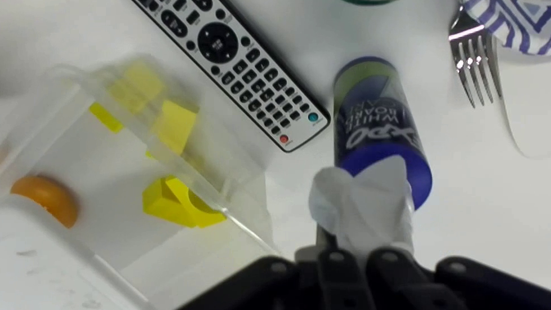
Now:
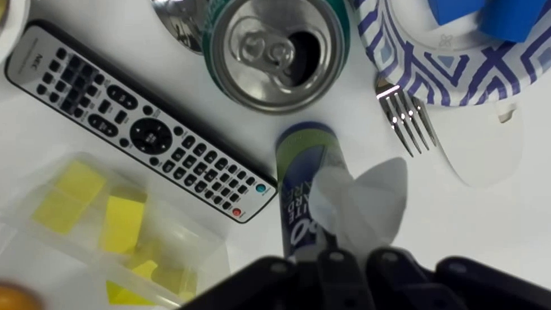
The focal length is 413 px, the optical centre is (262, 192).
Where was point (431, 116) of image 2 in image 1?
[501, 68]
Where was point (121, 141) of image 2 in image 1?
[188, 43]
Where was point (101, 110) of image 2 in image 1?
[176, 7]
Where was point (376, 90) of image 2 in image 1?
[449, 32]
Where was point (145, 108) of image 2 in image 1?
[218, 11]
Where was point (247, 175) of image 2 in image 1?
[302, 100]
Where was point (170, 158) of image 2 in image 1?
[231, 69]
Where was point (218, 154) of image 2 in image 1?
[279, 73]
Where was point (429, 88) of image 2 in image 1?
[511, 29]
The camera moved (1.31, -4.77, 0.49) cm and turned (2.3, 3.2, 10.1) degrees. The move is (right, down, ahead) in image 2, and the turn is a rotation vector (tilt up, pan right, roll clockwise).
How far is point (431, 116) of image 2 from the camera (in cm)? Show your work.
Same point in image 1: (501, 68)
Lens distortion: small
Without the rotation = (501, 68) rotated by (-2.3, -3.2, -10.1) degrees = (446, 53)
Disparity in y = 53 - 116 = -63 px
Pixels from centre = 53 - 192 = -139 px
Depth = (focal length * move down - pixels from centre * move ahead) / disparity = (413 * (-4.77) - (-139) * 0.49) / (-63) = (-1970.01 - (-68.11)) / (-63) = -1901.9 / (-63) = 30.2 cm
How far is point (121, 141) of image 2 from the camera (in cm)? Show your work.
Same point in image 1: (188, 43)
Lens distortion: small
Without the rotation = (188, 43) rotated by (-2.3, -3.2, -10.1) degrees = (141, 77)
Disparity in y = 77 - 141 = -64 px
Pixels from centre = 77 - 192 = -115 px
Depth = (focal length * move down - pixels from centre * move ahead) / disparity = (413 * (-4.77) - (-115) * 0.49) / (-64) = (-1970.01 - (-56.35)) / (-64) = -1913.66 / (-64) = 29.9 cm
